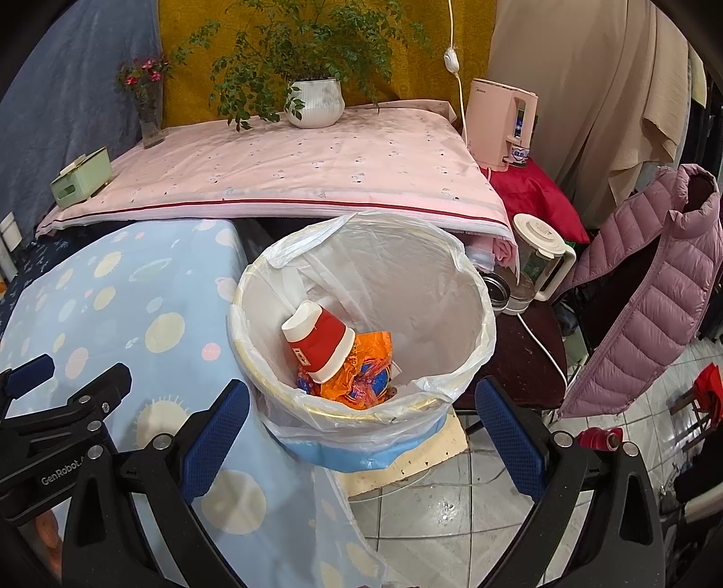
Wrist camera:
pixel x=585, y=298 depth estimate - 58 centimetres
farther from lens, pixel x=213, y=293 or pixel x=211, y=371 - pixel x=213, y=293
pixel x=224, y=345 z distance from camera - 23 centimetres
